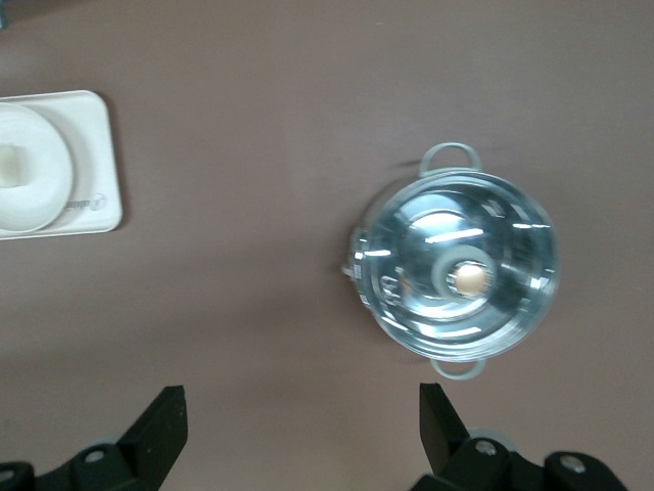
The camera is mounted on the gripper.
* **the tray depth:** 62 cm
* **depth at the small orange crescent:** no small orange crescent in view
